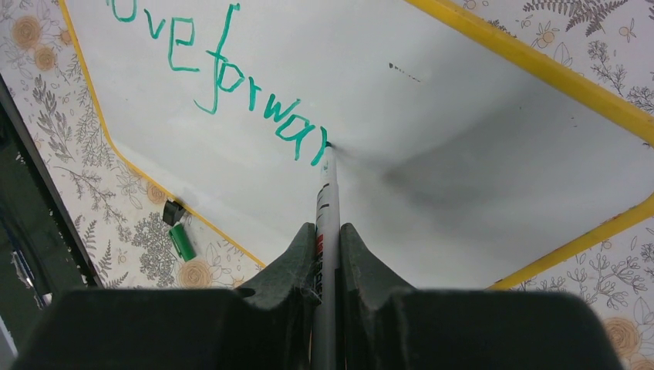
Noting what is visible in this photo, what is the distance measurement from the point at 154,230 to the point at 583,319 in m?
0.415

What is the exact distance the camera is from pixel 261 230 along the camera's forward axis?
0.958ft

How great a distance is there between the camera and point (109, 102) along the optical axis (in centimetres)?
28.8

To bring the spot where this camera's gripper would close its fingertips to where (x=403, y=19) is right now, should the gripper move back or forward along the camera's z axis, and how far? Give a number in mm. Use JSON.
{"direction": "back", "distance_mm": 25}

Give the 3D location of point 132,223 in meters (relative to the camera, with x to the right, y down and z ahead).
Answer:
(-0.229, 0.040, 0.382)

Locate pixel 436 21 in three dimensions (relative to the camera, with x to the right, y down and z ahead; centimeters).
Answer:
(3.8, -6.0, 11.8)

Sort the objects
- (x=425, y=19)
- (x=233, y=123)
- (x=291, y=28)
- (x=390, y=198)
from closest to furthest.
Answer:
(x=425, y=19) < (x=291, y=28) < (x=390, y=198) < (x=233, y=123)

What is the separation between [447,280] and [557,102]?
12.5 centimetres

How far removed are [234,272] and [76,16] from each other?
10.37 inches

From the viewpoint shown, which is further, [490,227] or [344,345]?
[490,227]

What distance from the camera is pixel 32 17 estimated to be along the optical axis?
39.6cm

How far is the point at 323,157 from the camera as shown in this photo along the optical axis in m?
0.174

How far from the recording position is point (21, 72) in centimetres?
39.9

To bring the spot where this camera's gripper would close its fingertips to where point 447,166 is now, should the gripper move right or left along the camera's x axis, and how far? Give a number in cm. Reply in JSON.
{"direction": "right", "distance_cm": 5.5}

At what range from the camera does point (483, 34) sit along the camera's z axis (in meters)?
0.113

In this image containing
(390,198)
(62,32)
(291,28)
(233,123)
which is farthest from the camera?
(62,32)

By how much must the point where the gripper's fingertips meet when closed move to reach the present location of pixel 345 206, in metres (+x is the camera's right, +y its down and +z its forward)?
(0.011, -0.007, 0.060)

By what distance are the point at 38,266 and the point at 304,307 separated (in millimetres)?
473

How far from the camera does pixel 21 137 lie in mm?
400

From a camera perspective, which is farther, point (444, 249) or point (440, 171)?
point (444, 249)

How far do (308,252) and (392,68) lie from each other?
8.4 cm

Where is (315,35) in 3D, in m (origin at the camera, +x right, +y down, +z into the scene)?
(-0.006, -0.068, 0.147)

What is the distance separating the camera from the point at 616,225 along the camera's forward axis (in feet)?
0.429

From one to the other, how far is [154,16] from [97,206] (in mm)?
285

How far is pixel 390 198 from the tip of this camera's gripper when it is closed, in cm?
5.2

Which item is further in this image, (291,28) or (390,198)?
(390,198)

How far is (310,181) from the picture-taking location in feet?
0.696
